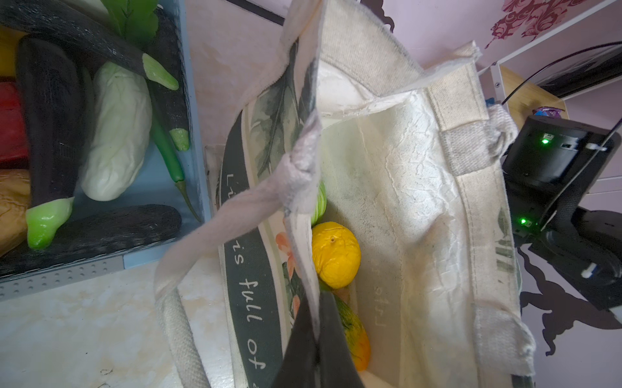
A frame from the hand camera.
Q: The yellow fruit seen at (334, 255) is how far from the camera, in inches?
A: I'd say 9.5 in.
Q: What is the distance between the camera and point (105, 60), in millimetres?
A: Depth: 215 mm.
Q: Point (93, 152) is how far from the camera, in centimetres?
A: Roughly 20.0 cm from the viewpoint.
